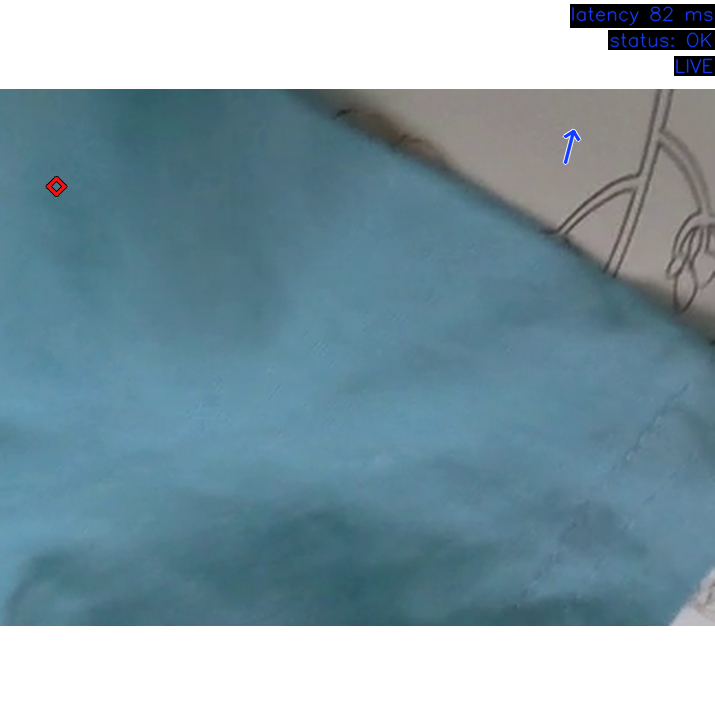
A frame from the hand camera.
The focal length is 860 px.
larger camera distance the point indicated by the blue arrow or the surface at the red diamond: surface at the red diamond
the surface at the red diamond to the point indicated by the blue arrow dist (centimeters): 7.5
